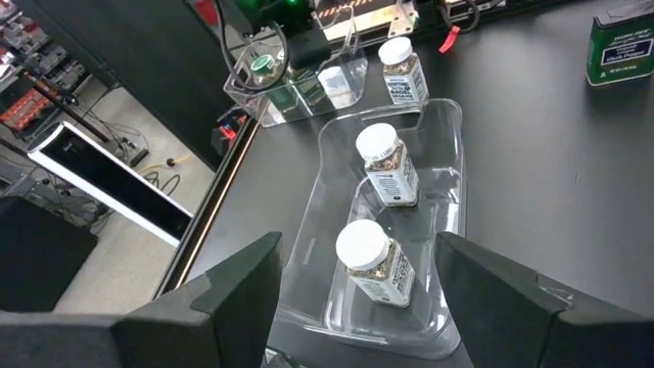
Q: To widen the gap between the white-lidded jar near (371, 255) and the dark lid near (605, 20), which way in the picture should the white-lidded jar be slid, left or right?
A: Left.
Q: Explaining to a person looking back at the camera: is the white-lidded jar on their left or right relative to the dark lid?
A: Right.
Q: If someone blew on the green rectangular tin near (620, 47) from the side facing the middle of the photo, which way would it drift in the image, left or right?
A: Right.
